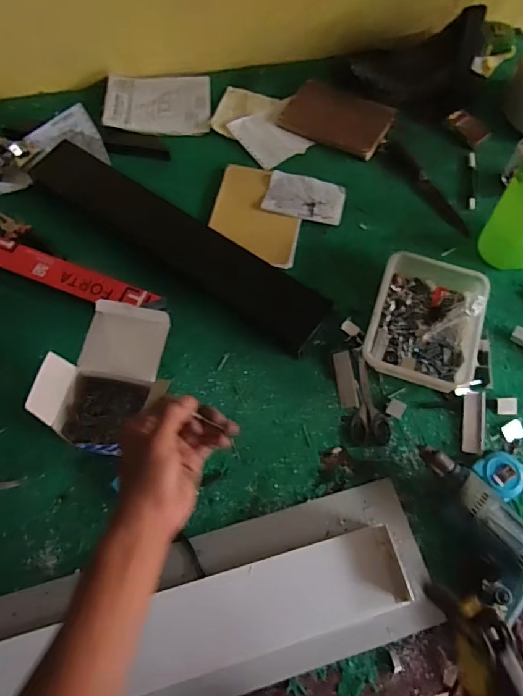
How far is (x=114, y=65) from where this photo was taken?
1099mm

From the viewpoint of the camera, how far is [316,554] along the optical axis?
0.63 meters

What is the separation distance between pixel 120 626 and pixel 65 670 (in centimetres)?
4.4

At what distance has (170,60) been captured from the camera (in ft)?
3.64

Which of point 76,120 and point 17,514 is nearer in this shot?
point 17,514

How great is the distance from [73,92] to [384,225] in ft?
2.40

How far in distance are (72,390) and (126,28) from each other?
32.81 inches

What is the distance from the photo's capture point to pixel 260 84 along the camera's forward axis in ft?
3.69

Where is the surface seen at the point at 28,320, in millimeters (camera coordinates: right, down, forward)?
(-377, -44, 804)

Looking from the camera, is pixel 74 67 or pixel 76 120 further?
pixel 74 67

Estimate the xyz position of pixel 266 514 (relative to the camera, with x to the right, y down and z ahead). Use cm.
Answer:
(0.8, 24.0, 69.4)

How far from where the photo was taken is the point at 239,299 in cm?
83.3

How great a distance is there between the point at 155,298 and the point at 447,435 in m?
0.51

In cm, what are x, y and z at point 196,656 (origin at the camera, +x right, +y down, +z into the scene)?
(-7.5, 36.1, 56.2)

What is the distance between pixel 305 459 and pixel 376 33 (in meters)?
0.96

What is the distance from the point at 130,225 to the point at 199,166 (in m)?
0.21

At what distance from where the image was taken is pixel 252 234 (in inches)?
35.58

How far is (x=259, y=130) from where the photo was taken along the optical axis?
1020 mm

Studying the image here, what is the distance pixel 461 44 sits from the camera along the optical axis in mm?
973

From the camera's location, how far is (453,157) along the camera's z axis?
100.8 cm

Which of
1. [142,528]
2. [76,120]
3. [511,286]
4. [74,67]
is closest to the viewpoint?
[142,528]

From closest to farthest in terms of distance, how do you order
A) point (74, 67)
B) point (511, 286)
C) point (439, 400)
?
point (439, 400)
point (511, 286)
point (74, 67)
